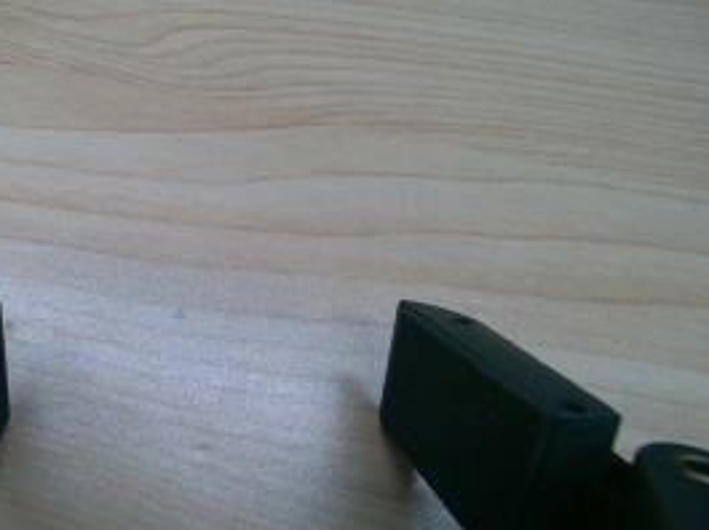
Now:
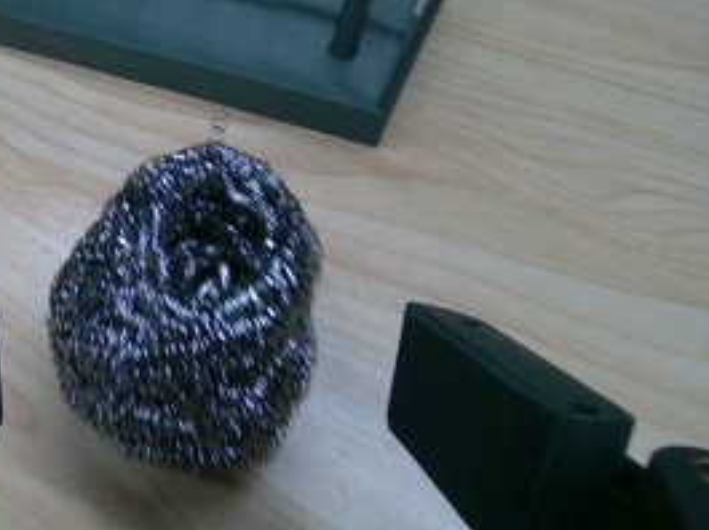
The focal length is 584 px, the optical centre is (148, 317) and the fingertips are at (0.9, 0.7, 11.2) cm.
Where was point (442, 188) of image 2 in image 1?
out of view
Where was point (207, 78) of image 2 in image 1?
out of view
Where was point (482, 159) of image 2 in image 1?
[14, 31]
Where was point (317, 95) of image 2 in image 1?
out of view
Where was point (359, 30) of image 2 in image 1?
out of view
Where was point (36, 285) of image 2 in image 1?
out of view
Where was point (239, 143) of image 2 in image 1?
out of view
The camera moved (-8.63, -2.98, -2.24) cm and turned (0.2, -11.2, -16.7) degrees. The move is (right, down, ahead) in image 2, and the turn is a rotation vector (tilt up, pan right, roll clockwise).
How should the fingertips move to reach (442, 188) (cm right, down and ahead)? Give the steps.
Same point in image 1: out of view, so can't triangulate
Depth by eye ≈ 17.5 cm
Right of the camera = (x − centre x) × depth / focal length = (442 − 148) × 17.5 / 584 = 8.8 cm
Down from the camera = (y − centre y) × depth / focal length = (188 − 317) × 17.5 / 584 = -3.9 cm
From the fingertips = (right, down, depth) − fingertips = (8.8, -3.9, 17.5) − (0.9, 0.7, 11.2) = (7.9, -4.6, 6.3) cm
Between the fingers? no
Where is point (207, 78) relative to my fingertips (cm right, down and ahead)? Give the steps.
Same point in image 1: out of view, so can't triangulate
Depth by eye ≈ 19.0 cm
Right of the camera = (x − centre x) × depth / focal length = (207 − 148) × 19.0 / 584 = 1.9 cm
Down from the camera = (y − centre y) × depth / focal length = (78 − 317) × 19.0 / 584 = -7.8 cm
From the fingertips = (right, down, depth) − fingertips = (1.9, -7.8, 19.0) − (0.9, 0.7, 11.2) = (1.0, -8.5, 7.8) cm
Between the fingers? no
